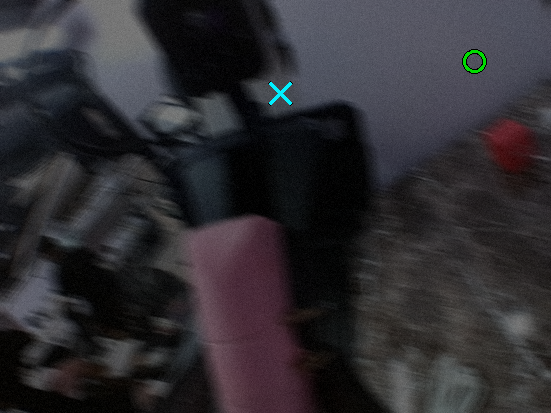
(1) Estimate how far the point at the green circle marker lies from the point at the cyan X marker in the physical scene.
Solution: 582 millimetres
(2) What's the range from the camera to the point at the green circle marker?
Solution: 457 millimetres
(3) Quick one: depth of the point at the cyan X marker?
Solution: 139 millimetres
